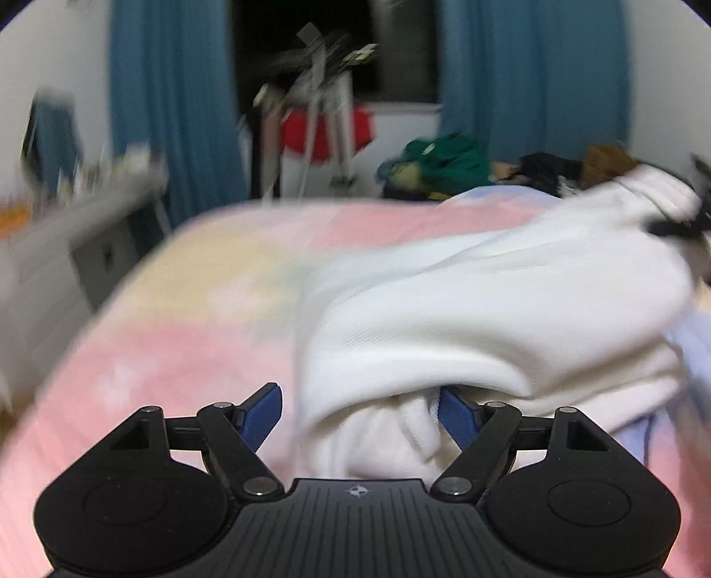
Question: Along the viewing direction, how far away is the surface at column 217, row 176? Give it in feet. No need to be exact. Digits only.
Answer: 5

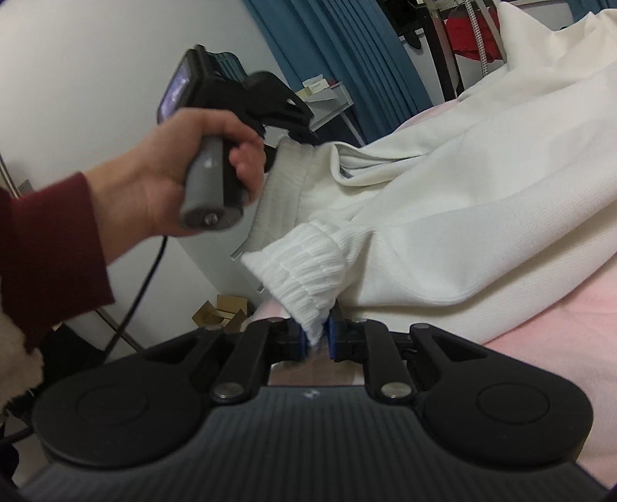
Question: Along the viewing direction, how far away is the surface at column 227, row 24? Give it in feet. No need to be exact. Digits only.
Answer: 5

